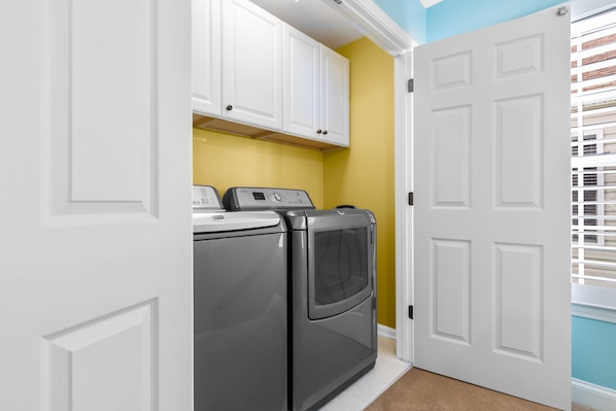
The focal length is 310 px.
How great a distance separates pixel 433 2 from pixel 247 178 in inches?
72.2

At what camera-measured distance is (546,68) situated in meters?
1.67

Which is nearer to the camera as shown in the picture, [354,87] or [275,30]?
[275,30]

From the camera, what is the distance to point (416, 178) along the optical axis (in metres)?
2.09

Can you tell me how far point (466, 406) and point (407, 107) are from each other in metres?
1.79

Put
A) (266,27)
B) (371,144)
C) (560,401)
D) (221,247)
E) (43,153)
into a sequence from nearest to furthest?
(43,153) < (221,247) < (560,401) < (266,27) < (371,144)

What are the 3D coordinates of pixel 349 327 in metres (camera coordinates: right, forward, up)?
(0.24, 1.79, -0.69)

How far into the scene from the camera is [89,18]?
56 cm

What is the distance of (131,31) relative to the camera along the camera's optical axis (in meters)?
0.63

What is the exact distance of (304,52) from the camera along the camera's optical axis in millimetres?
2316

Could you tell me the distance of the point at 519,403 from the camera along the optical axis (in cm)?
169

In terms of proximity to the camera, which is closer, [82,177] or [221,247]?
[82,177]

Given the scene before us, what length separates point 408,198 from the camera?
212cm

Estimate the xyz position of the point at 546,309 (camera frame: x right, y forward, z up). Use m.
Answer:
(1.26, 1.67, -0.55)

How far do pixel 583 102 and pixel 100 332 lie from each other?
238 cm

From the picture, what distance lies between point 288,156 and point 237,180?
0.57 m

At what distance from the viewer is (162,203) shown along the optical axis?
0.70 meters

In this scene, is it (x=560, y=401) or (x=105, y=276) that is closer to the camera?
(x=105, y=276)

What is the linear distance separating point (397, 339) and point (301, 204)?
3.81 ft

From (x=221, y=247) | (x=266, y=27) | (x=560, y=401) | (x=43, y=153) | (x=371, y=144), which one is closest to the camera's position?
(x=43, y=153)

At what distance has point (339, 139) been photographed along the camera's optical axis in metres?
2.66

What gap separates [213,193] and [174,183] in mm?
1193

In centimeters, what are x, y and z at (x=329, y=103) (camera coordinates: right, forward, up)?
(17, 254, 83)
